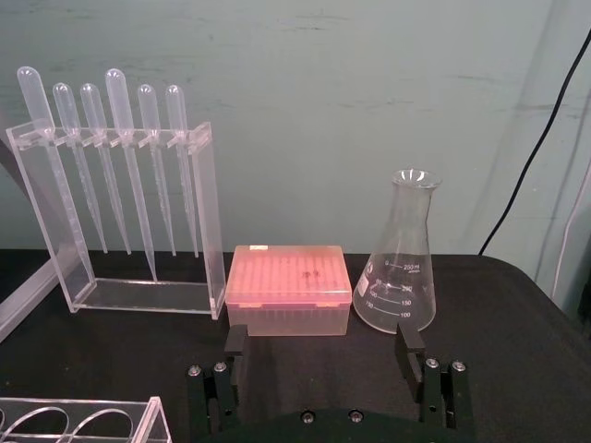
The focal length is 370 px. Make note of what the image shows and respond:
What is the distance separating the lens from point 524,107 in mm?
687

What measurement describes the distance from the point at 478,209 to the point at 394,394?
619mm

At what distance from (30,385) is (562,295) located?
1128 millimetres

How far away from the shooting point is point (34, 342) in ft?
1.09

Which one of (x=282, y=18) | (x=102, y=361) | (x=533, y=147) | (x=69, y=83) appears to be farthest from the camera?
(x=533, y=147)

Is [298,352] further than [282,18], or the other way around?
[282,18]

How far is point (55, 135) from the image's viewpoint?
303mm

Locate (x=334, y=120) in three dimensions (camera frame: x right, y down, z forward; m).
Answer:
(0.076, -0.195, 0.694)

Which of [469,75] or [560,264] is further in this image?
[560,264]

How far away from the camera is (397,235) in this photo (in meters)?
0.33

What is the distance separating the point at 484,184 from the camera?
0.77 meters

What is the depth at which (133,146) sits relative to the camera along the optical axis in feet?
0.96

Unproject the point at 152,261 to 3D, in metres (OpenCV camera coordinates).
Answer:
(-0.142, 0.039, 0.363)

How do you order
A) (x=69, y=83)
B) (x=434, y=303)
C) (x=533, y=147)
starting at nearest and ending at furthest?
(x=434, y=303) < (x=69, y=83) < (x=533, y=147)

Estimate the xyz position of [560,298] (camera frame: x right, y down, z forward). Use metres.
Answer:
(0.702, 0.201, 0.950)

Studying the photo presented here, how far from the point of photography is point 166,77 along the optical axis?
0.65 m

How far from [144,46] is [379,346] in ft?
2.01

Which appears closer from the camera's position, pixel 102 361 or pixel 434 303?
pixel 102 361

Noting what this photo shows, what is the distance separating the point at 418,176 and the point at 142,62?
0.55 metres

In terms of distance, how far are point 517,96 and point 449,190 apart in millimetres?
214

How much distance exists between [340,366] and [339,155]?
487 mm

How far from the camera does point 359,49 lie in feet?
2.08

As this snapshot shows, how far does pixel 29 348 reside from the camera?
327 millimetres
